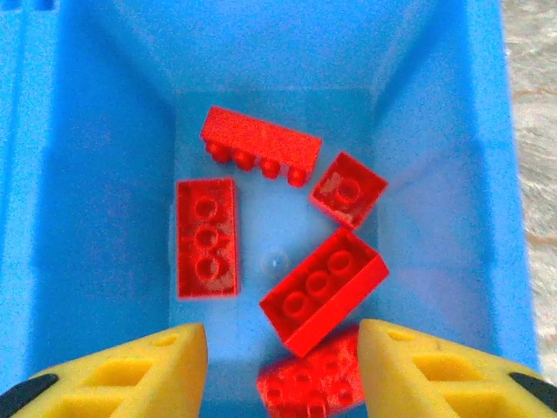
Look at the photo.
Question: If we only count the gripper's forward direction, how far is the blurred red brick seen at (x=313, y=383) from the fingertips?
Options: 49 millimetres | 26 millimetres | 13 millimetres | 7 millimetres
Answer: 49 millimetres

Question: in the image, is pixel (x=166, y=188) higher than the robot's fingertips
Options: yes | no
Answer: yes

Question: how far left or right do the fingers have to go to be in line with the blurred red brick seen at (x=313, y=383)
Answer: 17 millimetres to the right

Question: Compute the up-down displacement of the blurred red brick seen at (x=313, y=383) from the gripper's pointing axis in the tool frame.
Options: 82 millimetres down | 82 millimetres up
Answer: 82 millimetres down

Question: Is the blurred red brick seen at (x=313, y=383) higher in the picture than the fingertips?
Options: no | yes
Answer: no

